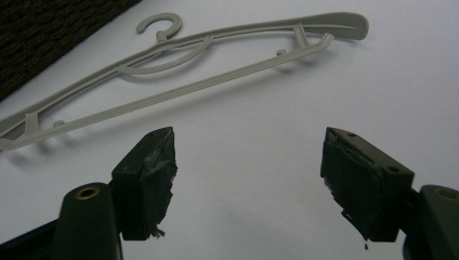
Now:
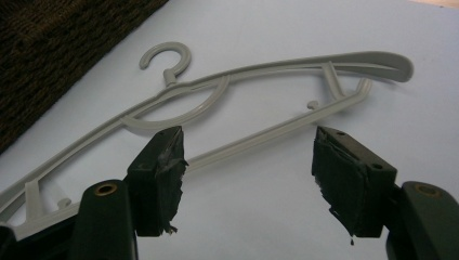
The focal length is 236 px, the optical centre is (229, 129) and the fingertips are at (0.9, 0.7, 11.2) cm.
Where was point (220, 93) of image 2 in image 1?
[204, 47]
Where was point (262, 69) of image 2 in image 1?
[242, 30]
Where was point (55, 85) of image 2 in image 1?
[60, 41]
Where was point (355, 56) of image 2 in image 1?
[322, 18]
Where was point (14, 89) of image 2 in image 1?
[23, 37]
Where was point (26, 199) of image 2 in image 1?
[26, 129]
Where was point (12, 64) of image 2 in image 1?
[24, 14]
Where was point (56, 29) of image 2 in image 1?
out of view
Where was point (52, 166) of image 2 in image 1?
[51, 102]
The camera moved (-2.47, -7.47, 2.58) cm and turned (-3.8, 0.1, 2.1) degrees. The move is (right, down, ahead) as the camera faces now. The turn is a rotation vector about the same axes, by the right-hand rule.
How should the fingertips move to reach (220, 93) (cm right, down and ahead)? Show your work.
Same point in image 1: (204, 47)
Lens distortion: small
Corrected for the turn = (204, 47) rotated by (3.8, -0.1, -2.1) degrees = (200, 30)
Shift in y = 30 - 93 = -63 px
Pixels from centre = 30 - 129 = -99 px
Depth = (focal length * move down - pixels from centre * move ahead) / shift = (236 * (-7.47) - (-99) * 2.58) / (-63) = (-1762.92 - (-255.42)) / (-63) = -1507.5 / (-63) = 23.9 cm
Right of the camera = (x - centre x) * depth / focal length = (220 - 229) * 23.9 / 236 = -0.9 cm
Down from the camera = (y - centre y) * depth / focal length = (93 - 129) * 23.9 / 236 = -3.6 cm
From the fingertips = (right, down, depth) - fingertips = (-0.9, -3.6, 23.9) - (0.9, 0.7, 11.2) = (-1.8, -4.3, 12.7) cm
Between the fingers? no
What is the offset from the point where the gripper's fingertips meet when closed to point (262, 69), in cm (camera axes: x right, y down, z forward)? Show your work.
Same point in image 1: (242, 30)
Lens distortion: small
Corrected for the turn = (242, 30) rotated by (3.8, -0.1, -2.1) degrees = (238, 11)
Shift in y = 11 - 69 = -58 px
Pixels from centre = 11 - 129 = -118 px
Depth = (focal length * move down - pixels from centre * move ahead) / shift = (236 * (-7.47) - (-118) * 2.58) / (-58) = (-1762.92 - (-304.44)) / (-58) = -1458.48 / (-58) = 25.1 cm
Right of the camera = (x - centre x) * depth / focal length = (262 - 229) * 25.1 / 236 = 3.5 cm
Down from the camera = (y - centre y) * depth / focal length = (69 - 129) * 25.1 / 236 = -6.4 cm
From the fingertips = (right, down, depth) - fingertips = (3.5, -6.4, 25.1) - (0.9, 0.7, 11.2) = (2.6, -7.1, 13.9) cm
Between the fingers? no
